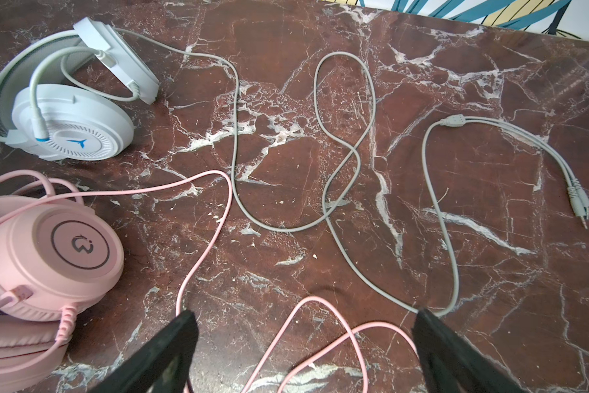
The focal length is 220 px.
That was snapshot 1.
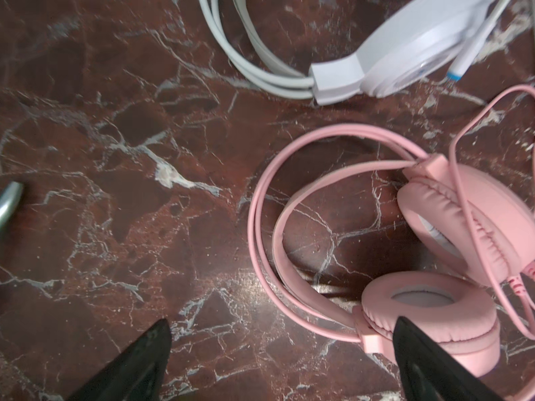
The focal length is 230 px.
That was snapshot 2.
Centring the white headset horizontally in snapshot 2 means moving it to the left.
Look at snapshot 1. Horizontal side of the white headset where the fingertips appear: right
